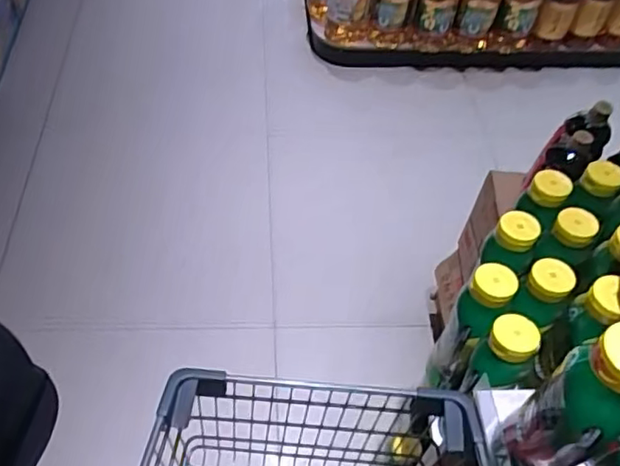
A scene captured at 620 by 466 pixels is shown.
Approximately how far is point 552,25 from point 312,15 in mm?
991

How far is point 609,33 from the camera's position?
8.063 feet

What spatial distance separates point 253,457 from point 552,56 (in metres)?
2.259

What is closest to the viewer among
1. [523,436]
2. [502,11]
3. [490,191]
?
[523,436]

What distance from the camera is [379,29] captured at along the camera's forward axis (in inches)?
93.42

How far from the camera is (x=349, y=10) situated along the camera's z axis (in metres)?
2.426

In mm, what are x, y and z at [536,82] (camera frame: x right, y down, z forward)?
(911, -605, 2486)

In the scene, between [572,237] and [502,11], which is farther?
[502,11]

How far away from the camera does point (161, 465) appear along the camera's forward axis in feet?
2.162

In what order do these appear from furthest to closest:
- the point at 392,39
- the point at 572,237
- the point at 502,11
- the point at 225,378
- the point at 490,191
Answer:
the point at 392,39, the point at 502,11, the point at 490,191, the point at 572,237, the point at 225,378

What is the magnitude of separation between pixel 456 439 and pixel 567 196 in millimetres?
392

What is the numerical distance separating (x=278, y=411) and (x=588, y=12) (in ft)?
6.971

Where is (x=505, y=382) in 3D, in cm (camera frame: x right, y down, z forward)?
(23.4, 18.0, 71.6)

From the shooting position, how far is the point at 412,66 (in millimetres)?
2580

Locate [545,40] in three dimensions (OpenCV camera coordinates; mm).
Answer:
(916, -747, 2410)

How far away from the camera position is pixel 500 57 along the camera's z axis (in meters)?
2.521

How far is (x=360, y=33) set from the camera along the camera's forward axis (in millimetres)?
2465

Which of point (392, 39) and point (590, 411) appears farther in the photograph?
point (392, 39)

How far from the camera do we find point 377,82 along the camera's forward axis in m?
2.560

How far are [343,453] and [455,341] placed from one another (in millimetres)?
246

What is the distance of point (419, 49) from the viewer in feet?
8.257

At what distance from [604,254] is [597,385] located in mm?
333

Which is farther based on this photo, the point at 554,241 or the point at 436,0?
the point at 436,0
